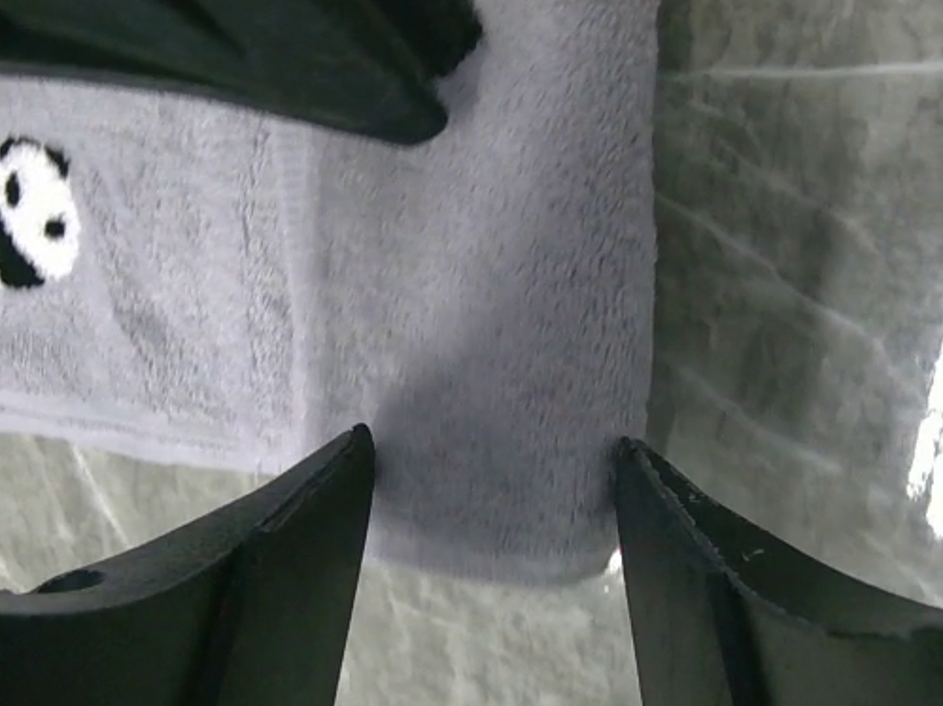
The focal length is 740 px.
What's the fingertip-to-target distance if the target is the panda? 17.6 centimeters
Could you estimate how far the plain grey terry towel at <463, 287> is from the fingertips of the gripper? 3.3 centimeters
